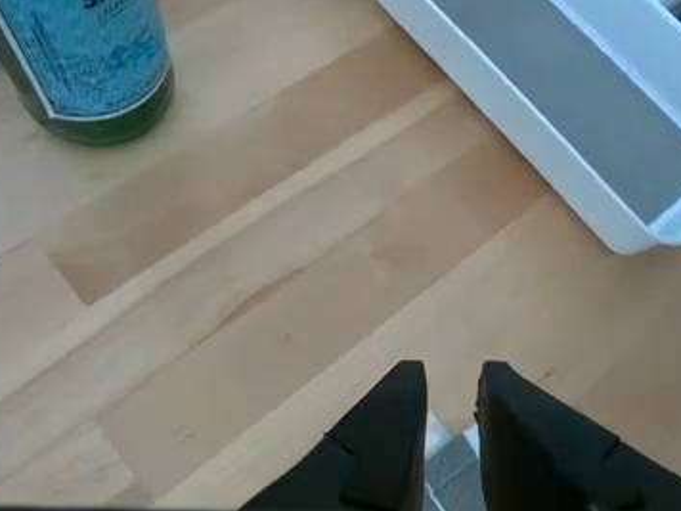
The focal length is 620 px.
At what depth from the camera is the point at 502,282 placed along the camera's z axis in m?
0.326

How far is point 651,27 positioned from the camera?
1.197ft

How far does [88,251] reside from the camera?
30.9 centimetres

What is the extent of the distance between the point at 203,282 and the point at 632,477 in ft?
0.870

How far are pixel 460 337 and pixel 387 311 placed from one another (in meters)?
0.039

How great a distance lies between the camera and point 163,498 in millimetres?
266

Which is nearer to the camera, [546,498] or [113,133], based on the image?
[546,498]

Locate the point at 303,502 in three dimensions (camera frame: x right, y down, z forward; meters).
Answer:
(-0.004, 0.024, 0.059)

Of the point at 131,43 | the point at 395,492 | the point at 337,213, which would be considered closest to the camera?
the point at 395,492

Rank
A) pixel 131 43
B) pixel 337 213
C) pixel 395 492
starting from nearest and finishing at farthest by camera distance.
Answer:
pixel 395 492 < pixel 131 43 < pixel 337 213

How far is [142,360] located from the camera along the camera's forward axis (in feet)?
0.951

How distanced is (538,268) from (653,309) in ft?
0.222

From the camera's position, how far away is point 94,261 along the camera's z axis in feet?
1.008

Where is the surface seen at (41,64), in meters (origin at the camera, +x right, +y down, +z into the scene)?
(-0.124, -0.079, 0.268)

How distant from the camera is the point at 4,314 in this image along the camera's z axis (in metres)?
0.292

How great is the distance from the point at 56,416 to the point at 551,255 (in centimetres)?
25.8

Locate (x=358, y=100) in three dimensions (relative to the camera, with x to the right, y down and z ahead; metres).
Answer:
(0.011, -0.089, 0.363)

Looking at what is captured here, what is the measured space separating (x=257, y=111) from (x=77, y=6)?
12.1cm

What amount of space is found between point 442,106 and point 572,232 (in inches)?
4.15

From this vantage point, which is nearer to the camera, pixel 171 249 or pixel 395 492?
pixel 395 492

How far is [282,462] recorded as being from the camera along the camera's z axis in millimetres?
277

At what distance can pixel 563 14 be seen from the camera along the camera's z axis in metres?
0.401

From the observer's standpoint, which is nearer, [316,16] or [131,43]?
[131,43]
